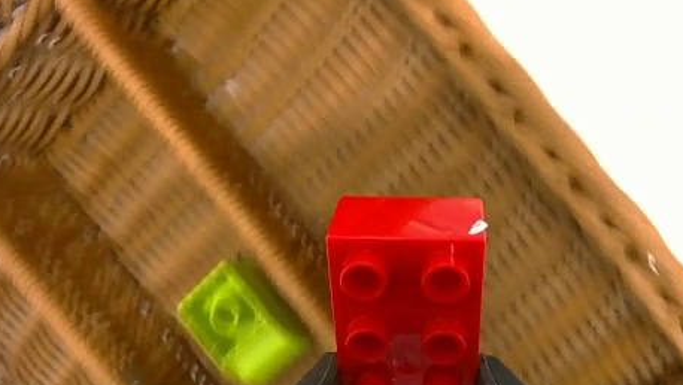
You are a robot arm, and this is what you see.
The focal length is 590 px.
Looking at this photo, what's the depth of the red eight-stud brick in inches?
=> The range from the camera to the red eight-stud brick is 4.7 inches.
